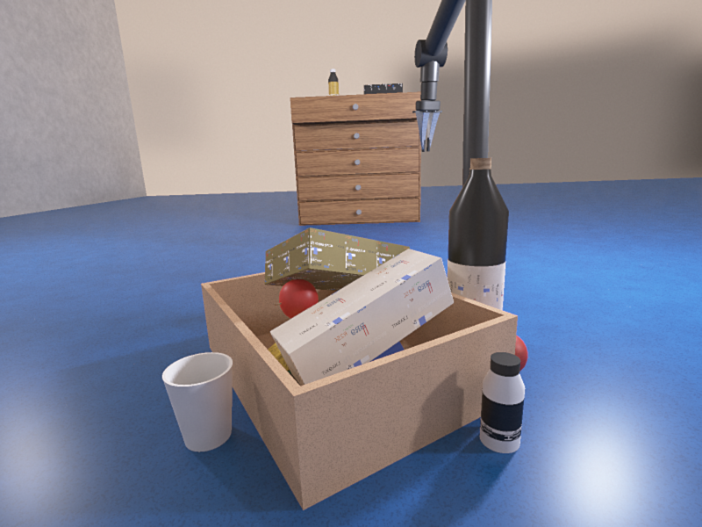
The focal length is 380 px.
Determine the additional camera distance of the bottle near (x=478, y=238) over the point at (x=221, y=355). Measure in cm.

9.5

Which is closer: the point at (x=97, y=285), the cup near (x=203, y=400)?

cup near (x=203, y=400)

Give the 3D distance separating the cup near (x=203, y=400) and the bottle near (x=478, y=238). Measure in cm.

41.9

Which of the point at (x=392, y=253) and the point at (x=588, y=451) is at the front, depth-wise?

point at (x=588, y=451)

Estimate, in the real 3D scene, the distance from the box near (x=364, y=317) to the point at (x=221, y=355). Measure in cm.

18.4

